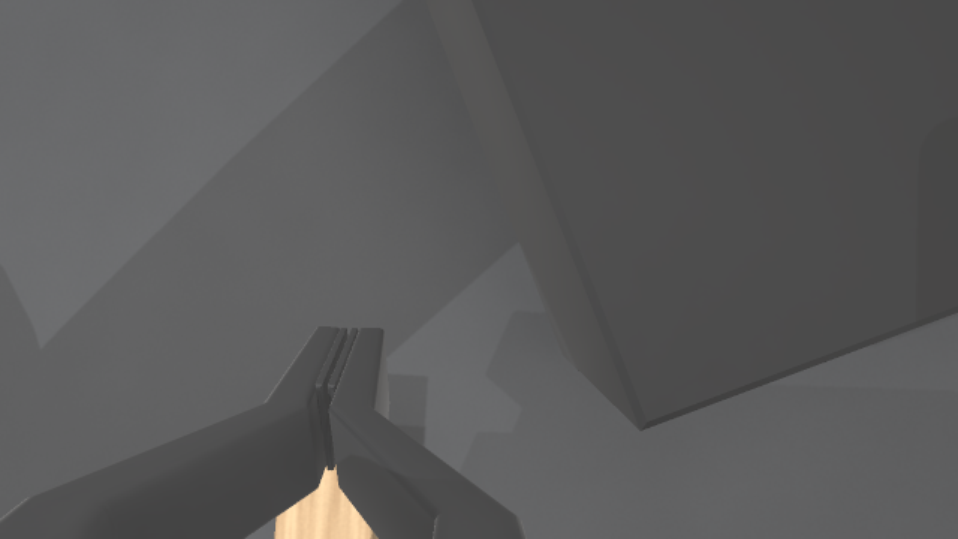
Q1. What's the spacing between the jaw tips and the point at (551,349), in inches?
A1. 2.1

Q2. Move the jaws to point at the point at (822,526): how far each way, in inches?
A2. right 3.8 / down 2.0

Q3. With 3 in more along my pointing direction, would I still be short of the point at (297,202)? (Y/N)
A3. N

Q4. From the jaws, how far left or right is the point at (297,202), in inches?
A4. left 0.9

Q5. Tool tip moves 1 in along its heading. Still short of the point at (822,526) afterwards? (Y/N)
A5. N

